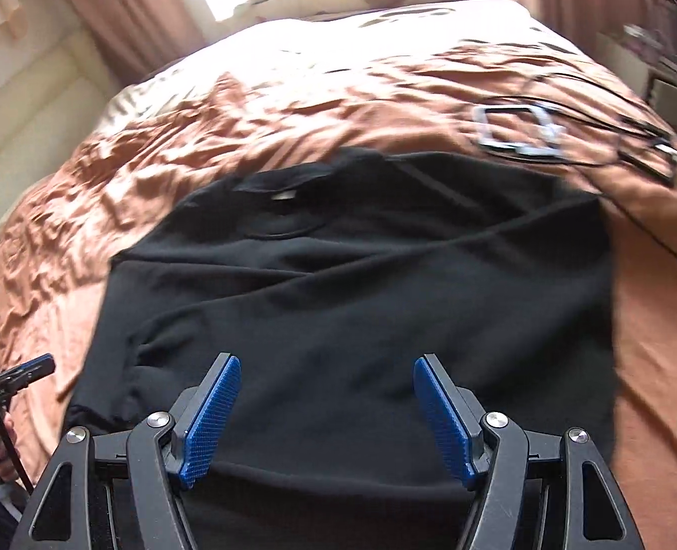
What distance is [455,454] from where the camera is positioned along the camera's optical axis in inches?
2.78

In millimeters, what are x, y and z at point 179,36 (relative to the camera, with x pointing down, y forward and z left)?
(-993, 909, 643)

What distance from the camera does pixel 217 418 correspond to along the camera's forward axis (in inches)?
3.39

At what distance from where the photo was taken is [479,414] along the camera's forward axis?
77 mm

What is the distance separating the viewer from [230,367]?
4.10 inches

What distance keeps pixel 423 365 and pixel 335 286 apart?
0.129 metres

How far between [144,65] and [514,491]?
164.9 cm

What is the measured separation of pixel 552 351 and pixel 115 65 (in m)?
1.737

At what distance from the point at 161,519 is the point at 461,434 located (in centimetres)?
7.2

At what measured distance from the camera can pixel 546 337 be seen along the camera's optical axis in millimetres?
173

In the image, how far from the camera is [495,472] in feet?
0.179

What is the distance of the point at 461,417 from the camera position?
7.5cm

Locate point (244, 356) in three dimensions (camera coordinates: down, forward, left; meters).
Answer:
(0.058, 0.214, 0.067)

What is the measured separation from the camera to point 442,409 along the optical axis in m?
0.085

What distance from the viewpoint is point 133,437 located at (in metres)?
0.060

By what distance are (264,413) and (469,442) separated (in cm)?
15.4

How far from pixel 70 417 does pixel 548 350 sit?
1.273 feet

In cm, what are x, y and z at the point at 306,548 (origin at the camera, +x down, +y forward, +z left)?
(16.0, 13.3, 1.6)
